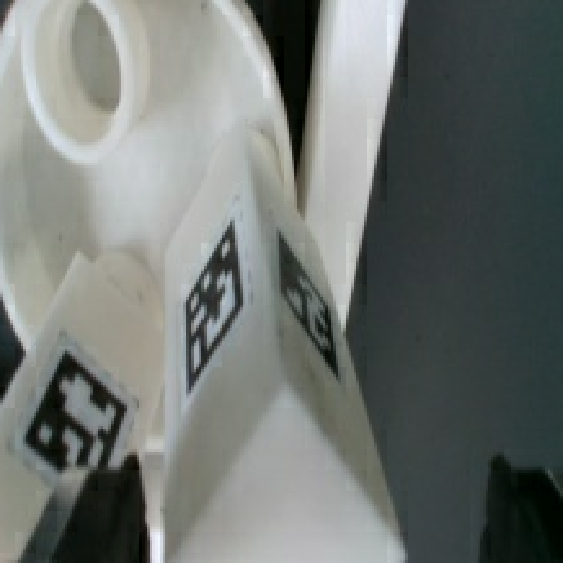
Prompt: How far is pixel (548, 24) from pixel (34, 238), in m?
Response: Around 0.198 metres.

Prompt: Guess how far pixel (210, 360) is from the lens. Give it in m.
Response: Around 0.095 metres.

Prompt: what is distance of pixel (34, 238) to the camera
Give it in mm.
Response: Around 149 millimetres.

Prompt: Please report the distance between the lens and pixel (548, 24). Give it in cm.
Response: Around 15.6 centimetres.

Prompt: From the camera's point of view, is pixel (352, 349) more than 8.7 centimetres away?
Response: Yep.

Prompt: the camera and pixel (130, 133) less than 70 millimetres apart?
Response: Nope.

